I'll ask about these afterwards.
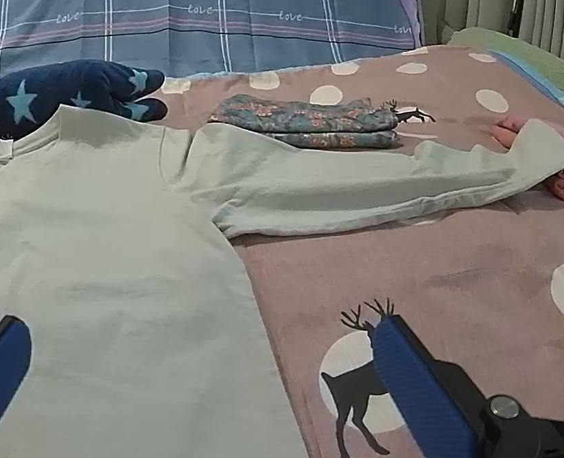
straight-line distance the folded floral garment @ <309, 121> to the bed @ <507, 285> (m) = 0.272
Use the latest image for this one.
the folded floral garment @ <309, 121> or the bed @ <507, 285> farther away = folded floral garment
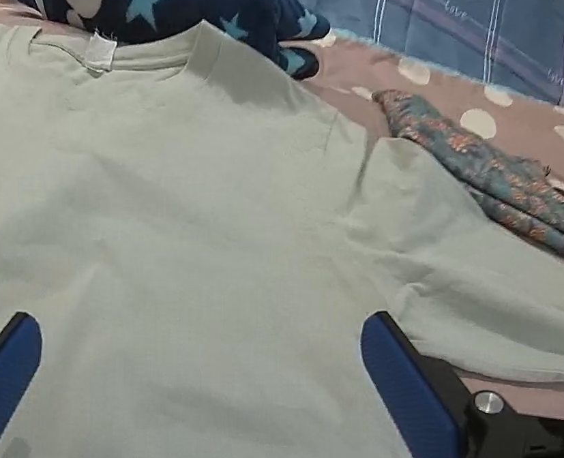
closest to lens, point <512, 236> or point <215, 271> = point <215, 271>
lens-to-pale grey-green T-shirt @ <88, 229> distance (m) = 0.193
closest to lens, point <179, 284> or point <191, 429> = point <191, 429>
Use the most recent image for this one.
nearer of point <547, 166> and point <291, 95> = point <291, 95>
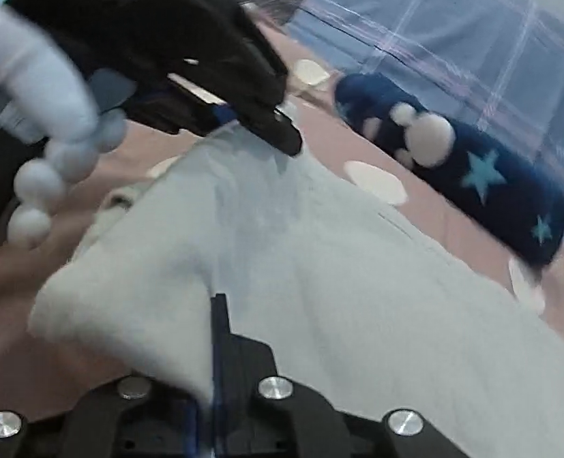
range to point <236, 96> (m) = 0.195
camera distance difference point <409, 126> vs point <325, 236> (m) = 0.207
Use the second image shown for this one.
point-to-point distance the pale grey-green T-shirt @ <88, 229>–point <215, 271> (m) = 0.067
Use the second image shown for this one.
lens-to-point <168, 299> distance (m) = 0.185
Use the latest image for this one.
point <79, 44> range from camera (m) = 0.133
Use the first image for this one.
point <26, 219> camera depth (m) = 0.314
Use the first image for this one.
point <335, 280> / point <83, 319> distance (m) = 0.172
